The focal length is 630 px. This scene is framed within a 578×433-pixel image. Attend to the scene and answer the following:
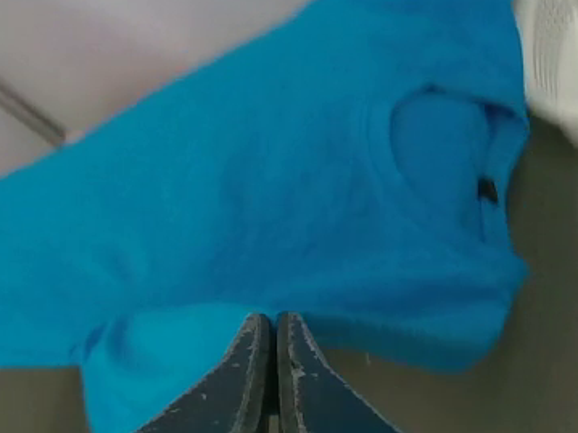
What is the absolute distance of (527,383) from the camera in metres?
0.496

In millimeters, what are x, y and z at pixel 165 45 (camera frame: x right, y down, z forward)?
(-169, -232, 866)

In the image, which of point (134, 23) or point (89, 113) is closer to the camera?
point (134, 23)

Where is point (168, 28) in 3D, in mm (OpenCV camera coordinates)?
(-158, -246, 833)

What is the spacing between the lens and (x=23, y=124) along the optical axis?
3.441ft

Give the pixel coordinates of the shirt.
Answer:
(260,218)

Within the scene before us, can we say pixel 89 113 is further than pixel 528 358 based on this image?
Yes

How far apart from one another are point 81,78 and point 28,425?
50.6 cm

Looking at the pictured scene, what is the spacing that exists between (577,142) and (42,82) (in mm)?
783

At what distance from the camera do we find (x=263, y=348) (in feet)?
0.381

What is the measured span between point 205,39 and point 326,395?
0.798 metres

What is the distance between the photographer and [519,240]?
0.564 m

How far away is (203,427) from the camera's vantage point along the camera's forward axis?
8.1cm

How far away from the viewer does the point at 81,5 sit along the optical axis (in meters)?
0.823

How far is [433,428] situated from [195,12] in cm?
56.8

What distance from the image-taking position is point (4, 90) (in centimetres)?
100.9

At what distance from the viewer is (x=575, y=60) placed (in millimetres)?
617
